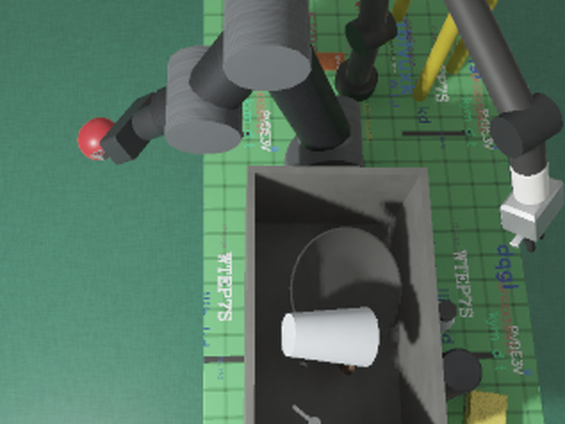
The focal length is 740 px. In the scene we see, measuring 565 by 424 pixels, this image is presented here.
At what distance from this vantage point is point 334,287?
1087 millimetres

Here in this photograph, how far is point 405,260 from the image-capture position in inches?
45.38

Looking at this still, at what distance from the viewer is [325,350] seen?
974mm

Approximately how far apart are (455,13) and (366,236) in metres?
0.338

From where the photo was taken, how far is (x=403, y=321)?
45.57 inches

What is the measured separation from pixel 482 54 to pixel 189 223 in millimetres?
1218

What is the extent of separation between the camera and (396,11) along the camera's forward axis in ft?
4.567

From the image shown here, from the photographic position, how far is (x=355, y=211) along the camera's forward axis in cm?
120.8

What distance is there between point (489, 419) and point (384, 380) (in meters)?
0.169

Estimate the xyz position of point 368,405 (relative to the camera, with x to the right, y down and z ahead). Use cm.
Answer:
(13.5, 30.6, 116.4)

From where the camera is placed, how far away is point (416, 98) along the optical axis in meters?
1.358

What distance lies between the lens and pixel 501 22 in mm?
2280

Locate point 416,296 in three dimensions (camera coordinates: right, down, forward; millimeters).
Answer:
(195, 124, 1081)
